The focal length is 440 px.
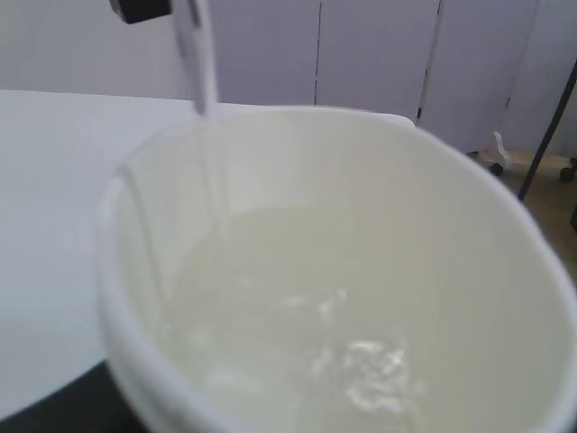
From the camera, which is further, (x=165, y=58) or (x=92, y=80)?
(x=165, y=58)

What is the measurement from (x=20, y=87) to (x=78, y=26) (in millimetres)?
195

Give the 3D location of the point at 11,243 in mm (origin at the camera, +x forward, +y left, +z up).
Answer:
(340, 210, -31)

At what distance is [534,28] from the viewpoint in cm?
172.3

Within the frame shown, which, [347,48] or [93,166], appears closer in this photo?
[93,166]

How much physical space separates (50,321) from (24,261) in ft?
0.231

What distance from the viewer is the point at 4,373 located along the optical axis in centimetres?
24.8

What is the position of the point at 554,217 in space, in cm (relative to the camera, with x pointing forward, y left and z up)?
(172.7, -102.4, -6.2)

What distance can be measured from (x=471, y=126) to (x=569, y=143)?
416 millimetres

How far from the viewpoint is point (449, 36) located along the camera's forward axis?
1703mm

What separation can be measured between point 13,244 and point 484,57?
1839 millimetres

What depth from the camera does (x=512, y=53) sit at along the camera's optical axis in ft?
5.819

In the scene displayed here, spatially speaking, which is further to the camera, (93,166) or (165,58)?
(165,58)

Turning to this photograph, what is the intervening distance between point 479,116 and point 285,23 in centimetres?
94.9

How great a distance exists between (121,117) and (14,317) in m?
0.314

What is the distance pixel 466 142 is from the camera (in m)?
2.024

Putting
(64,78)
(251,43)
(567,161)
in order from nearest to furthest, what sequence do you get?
(64,78) → (251,43) → (567,161)

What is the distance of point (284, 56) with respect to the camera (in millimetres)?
1674

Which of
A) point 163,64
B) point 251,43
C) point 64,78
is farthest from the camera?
point 251,43

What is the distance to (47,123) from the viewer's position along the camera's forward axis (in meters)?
0.521

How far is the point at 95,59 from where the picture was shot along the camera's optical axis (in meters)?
0.885

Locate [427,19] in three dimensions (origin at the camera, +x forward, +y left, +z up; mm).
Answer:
(1649, -513, 673)

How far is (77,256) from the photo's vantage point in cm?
32.8
